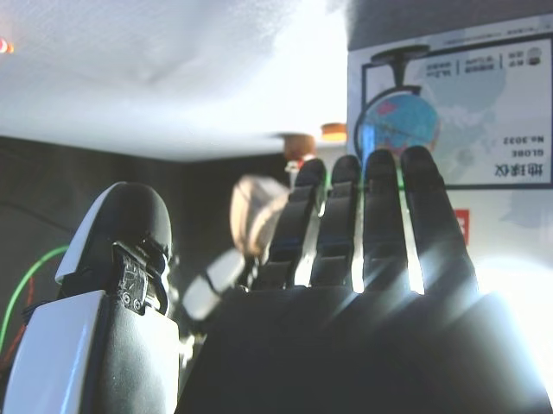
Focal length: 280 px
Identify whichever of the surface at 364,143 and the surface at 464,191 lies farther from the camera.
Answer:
The surface at 364,143
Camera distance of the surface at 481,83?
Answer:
About 175 millimeters
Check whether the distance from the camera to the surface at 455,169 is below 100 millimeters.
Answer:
No
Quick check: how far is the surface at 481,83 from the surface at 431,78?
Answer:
About 30 millimeters
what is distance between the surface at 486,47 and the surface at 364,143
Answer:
About 94 millimeters
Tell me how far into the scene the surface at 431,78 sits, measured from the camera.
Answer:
About 187 millimeters
